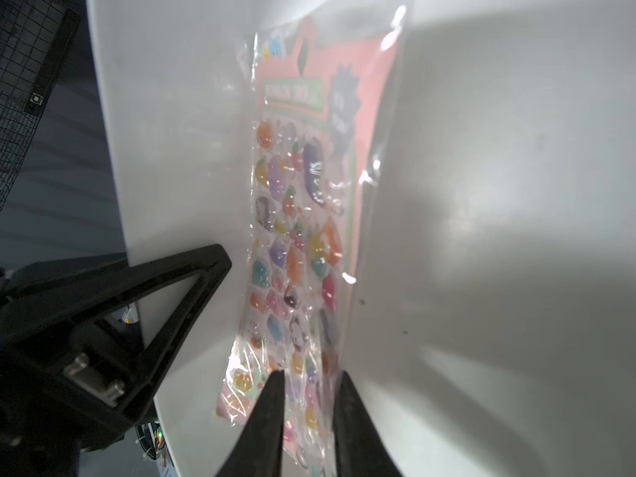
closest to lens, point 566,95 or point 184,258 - Point 566,95.
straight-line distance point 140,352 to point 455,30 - 6 inches.
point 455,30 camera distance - 3 inches.
